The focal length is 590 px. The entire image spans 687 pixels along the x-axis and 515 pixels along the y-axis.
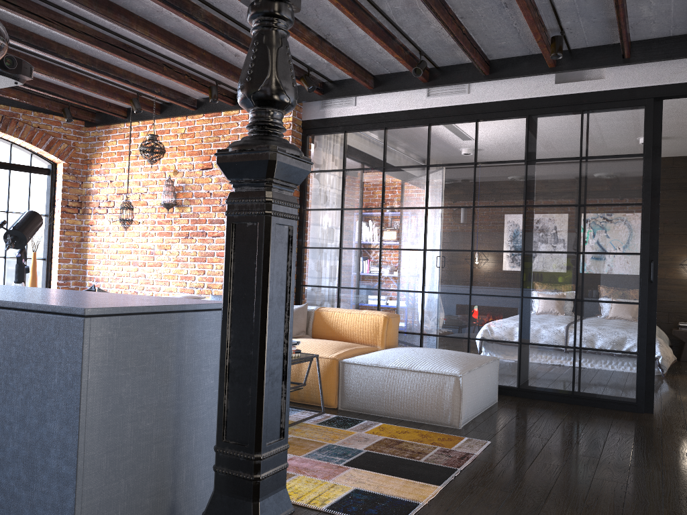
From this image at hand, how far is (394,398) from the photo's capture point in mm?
3929

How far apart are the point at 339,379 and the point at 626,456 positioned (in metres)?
1.85

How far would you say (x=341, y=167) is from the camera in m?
5.71

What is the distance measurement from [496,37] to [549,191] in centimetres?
128

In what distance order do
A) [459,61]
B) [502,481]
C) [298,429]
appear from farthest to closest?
[459,61]
[298,429]
[502,481]

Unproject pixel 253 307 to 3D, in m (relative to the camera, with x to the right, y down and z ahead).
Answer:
(-0.24, 0.12, 1.56)

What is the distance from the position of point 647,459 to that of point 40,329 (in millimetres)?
3138

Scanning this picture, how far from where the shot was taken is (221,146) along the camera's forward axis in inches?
242

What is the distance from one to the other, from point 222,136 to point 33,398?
494 centimetres

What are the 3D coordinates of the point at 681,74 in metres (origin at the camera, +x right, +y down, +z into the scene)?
(2.48, -1.38, 4.37)

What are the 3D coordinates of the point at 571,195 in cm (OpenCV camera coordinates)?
(181, -52, 473)

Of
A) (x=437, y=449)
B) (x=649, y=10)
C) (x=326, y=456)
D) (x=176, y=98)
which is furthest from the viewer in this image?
(x=176, y=98)

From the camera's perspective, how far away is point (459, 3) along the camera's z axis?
3844mm

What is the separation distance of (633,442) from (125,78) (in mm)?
5009

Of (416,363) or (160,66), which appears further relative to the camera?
(160,66)

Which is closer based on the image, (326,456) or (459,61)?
(326,456)

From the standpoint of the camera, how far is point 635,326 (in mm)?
4481

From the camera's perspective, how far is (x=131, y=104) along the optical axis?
20.0ft

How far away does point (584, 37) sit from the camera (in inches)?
170

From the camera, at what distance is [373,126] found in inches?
219

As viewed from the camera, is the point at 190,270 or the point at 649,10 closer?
the point at 649,10

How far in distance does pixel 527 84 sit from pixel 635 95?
819mm

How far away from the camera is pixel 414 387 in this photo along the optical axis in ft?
12.7
